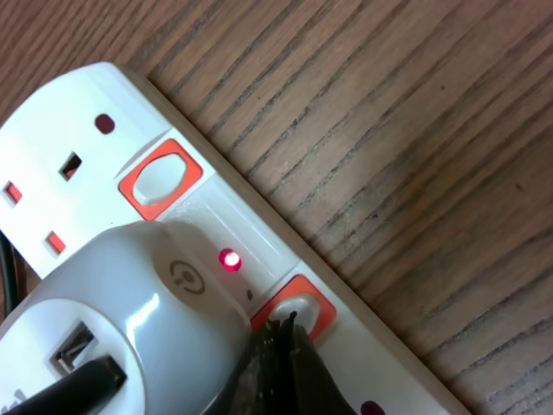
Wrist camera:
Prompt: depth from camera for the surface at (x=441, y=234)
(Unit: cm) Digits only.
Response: 11.0

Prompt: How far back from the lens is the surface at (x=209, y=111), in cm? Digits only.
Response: 12.6

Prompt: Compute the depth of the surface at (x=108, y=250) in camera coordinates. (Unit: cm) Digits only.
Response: 7.8

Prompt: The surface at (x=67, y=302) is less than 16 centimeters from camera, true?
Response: yep

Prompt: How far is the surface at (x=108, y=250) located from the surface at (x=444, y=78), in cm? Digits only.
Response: 10.0

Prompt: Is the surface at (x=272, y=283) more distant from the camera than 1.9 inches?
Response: yep

